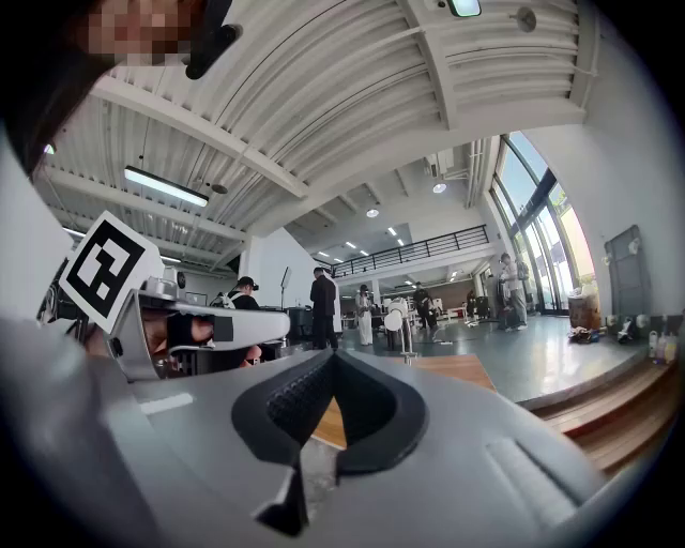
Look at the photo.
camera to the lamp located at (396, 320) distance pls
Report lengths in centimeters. 43.6 centimeters
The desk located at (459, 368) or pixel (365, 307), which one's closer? the desk located at (459, 368)
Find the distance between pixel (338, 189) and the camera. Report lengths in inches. 77.1 inches
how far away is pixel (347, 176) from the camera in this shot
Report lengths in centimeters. 176.6 centimeters
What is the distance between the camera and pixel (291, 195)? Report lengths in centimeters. 228.1 centimeters
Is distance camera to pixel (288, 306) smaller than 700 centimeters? yep
